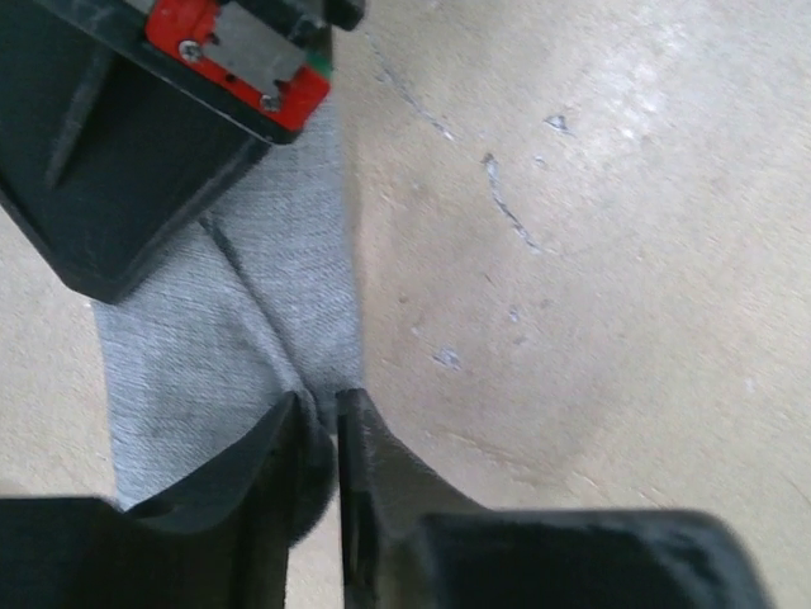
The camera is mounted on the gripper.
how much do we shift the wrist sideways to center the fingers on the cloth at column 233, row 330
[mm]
Left by 26 mm

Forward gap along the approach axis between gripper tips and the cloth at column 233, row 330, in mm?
15 mm

